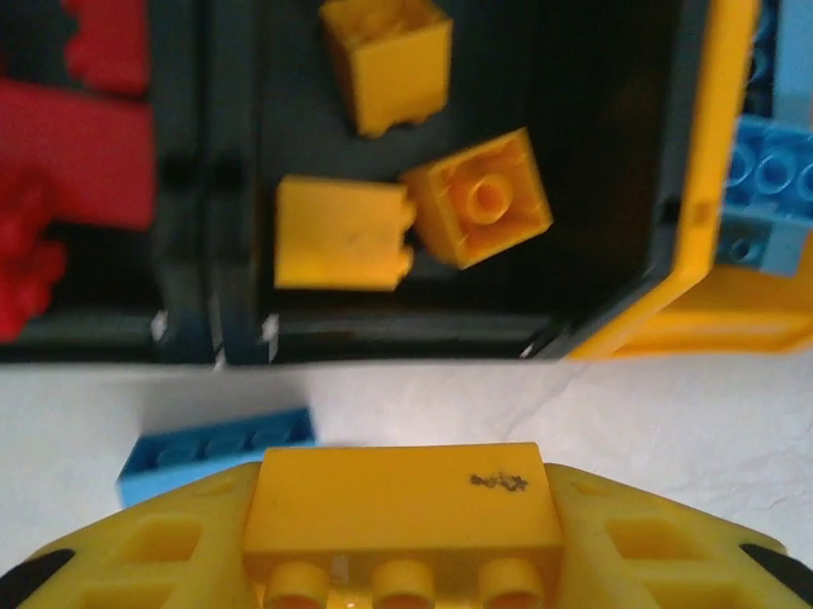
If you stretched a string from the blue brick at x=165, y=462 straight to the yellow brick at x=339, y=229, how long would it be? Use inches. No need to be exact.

4

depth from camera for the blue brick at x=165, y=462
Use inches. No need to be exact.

6

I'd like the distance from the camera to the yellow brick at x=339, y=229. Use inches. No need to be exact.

6

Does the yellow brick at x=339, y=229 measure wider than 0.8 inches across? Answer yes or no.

yes

